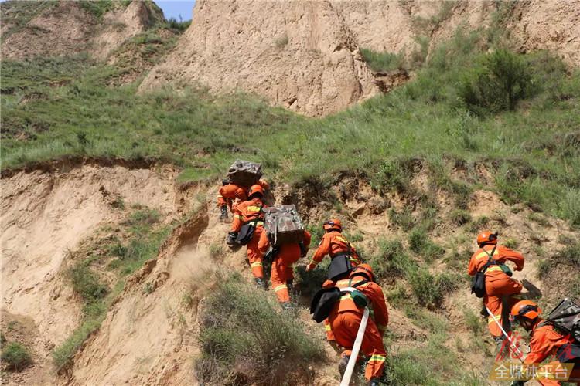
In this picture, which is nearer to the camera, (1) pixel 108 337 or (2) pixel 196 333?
(2) pixel 196 333

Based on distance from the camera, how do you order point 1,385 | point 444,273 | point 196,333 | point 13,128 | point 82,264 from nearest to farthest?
point 196,333 → point 444,273 → point 1,385 → point 82,264 → point 13,128

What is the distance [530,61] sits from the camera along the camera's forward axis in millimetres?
11758

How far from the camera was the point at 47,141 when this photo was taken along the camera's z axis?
13758mm

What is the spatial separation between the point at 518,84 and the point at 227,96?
10.3 meters

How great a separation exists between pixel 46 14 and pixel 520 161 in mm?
36017

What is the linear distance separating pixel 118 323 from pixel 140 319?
65cm

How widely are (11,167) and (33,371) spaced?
22.6 ft

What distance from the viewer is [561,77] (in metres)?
10.9

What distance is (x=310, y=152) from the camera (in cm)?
983

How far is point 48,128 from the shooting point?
14.9 m

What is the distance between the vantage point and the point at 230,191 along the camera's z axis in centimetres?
813

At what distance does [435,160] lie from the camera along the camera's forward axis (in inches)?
336

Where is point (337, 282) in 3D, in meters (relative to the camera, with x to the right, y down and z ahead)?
(0.60, 1.13, 5.32)

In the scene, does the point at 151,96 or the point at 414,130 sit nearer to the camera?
the point at 414,130

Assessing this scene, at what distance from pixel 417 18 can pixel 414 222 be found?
1360cm

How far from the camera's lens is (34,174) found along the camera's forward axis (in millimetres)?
12562

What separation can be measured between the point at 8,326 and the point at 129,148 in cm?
565

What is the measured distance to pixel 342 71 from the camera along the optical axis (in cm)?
1539

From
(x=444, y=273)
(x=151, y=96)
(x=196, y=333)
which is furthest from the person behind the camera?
(x=151, y=96)

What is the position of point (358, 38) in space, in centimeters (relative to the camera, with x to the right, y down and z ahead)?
(304, -685, 1875)

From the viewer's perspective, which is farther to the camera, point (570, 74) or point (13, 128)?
point (13, 128)

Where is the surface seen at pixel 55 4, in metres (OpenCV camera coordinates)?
(-18.38, -14.81, 33.09)
